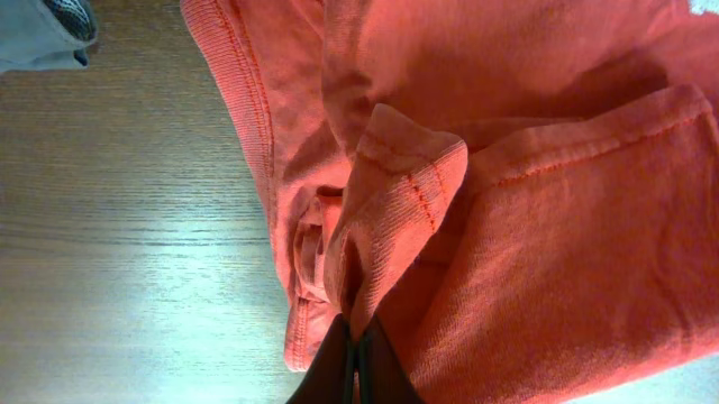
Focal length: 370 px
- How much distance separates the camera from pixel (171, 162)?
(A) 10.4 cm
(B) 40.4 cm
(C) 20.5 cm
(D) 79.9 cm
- C
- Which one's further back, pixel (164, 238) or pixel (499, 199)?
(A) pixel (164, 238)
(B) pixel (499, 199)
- A
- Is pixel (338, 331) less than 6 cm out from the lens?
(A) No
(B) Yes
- A
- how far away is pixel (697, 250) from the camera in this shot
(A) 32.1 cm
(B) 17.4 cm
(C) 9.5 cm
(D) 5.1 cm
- B
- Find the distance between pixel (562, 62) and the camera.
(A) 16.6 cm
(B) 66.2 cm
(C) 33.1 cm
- A
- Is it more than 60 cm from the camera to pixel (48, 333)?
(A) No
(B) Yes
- A
